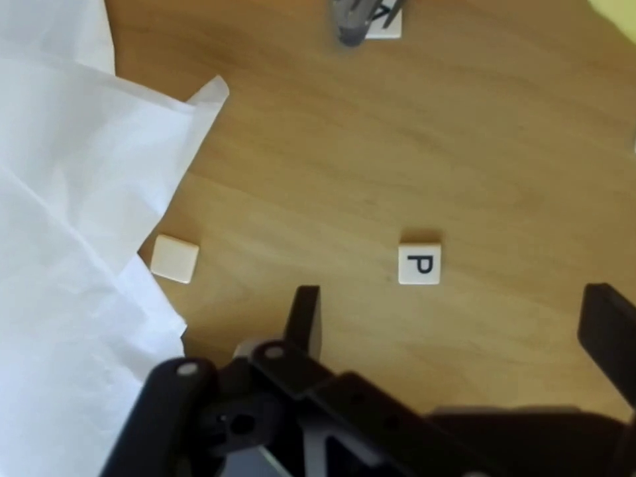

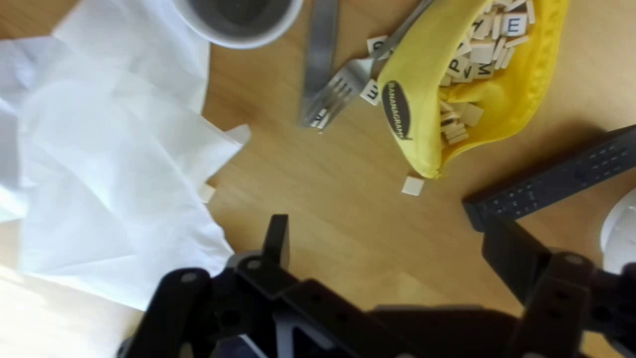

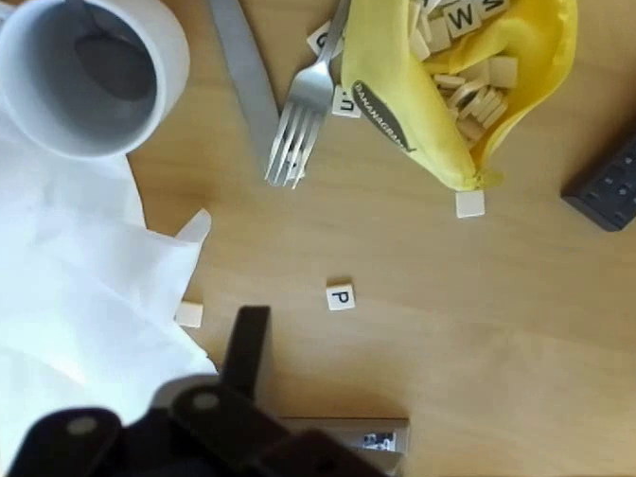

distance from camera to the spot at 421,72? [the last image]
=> 15in
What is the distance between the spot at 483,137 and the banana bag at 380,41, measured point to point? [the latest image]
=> 4in
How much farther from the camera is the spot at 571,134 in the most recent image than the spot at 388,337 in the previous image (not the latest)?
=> 14in
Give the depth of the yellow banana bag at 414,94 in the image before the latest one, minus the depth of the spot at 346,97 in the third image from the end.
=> 4in
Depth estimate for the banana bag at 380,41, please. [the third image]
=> 15in
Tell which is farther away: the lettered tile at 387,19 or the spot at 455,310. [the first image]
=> the spot at 455,310
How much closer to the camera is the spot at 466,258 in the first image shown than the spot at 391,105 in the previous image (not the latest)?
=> 4in
